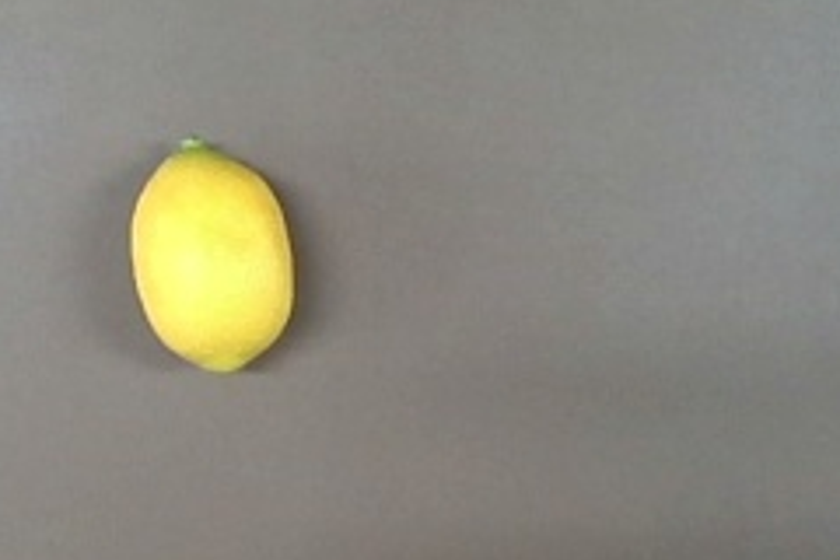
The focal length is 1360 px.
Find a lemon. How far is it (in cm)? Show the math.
Position in the image: (208, 232)
Edge pixels: (213, 148), (213, 369)
Apparent size = 369 − 148 = 221 px
True size ≈ 8.7 cm
Distance from the camera = focal length × true size ÷ apparent size = 1360 × 8.7 ÷ 221 = 53.5 cm
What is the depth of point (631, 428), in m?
0.582
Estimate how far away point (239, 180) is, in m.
0.533
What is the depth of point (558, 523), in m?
0.588
